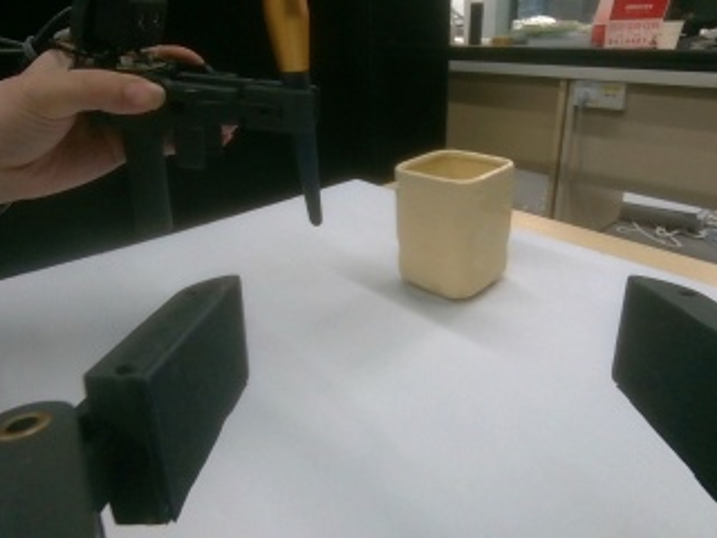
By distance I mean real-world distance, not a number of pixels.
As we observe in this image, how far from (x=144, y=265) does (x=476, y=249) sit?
13.59 inches

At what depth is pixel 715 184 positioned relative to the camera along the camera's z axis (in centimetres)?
141.3

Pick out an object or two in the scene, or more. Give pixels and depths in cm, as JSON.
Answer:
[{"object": "cup", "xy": [453, 225], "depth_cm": 38.2}]

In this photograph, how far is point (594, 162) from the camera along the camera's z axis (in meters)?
1.674

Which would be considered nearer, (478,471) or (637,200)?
(478,471)

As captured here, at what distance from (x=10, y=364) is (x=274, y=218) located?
1.046 feet

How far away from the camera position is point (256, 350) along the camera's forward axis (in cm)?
37.8

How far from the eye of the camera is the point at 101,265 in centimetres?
52.8

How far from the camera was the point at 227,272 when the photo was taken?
49.8 cm

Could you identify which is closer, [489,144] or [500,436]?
[500,436]

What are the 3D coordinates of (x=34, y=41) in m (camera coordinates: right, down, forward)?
(-0.199, -0.140, 0.309)

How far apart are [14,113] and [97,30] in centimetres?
6.3

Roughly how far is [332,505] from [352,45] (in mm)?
1152

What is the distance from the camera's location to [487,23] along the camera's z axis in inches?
72.38

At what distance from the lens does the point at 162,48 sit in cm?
32.7

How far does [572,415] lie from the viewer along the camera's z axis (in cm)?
29.4

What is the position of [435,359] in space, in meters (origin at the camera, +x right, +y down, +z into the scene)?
(0.057, 0.066, 0.353)

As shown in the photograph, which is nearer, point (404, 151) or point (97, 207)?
point (97, 207)
